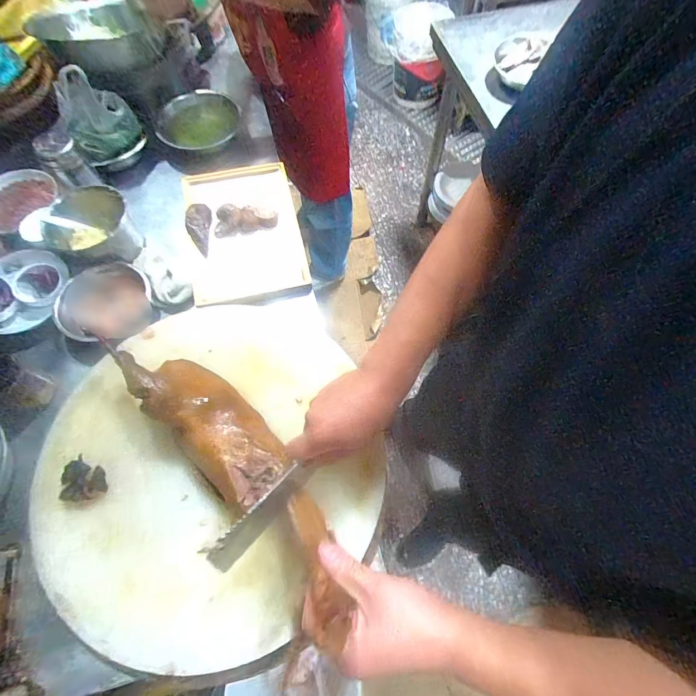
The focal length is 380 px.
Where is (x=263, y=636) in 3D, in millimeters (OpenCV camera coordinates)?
(-97, 330, 437)

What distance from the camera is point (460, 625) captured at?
1.058ft

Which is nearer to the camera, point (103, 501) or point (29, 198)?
point (103, 501)

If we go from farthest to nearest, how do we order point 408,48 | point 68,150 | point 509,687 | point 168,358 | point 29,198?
point 408,48 > point 29,198 > point 68,150 > point 168,358 > point 509,687

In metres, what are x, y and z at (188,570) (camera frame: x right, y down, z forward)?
(-0.193, 0.268, 0.460)

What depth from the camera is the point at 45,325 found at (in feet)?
2.292

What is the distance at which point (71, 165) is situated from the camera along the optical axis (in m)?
0.758

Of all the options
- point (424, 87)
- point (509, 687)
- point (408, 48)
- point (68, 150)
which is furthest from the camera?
point (424, 87)

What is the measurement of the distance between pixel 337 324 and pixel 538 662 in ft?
4.107

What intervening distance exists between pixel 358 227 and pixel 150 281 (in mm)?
1133

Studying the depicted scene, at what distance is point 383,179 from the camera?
181.9 centimetres

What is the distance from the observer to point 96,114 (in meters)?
0.798

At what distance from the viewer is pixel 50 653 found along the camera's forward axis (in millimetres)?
551

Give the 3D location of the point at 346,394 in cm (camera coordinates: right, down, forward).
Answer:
(-0.2, 5.2, 43.3)

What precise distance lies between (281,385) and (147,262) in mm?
421

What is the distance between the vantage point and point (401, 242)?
5.588 feet

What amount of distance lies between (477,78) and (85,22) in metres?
0.970

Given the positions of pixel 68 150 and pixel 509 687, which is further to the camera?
pixel 68 150

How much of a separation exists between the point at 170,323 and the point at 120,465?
0.710 ft

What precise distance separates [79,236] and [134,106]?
33.6 centimetres

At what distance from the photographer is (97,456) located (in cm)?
51.4

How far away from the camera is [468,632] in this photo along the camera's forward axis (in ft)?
1.041

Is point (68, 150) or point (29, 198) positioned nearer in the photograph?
point (68, 150)
